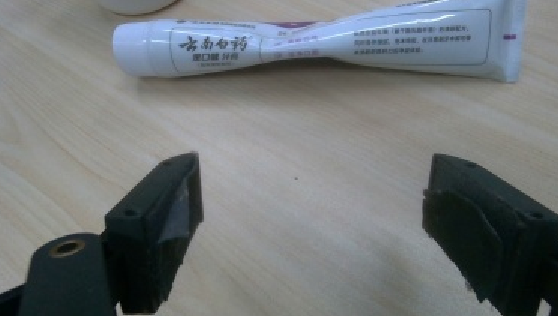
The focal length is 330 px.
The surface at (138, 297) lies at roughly 0.068m from the camera.
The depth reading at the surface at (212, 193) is 0.145m.
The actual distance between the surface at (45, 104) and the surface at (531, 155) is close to 0.244m.
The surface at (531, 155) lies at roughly 0.138m from the camera.
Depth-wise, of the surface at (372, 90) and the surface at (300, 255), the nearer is the surface at (300, 255).
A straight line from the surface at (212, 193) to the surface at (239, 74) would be 0.070m long.
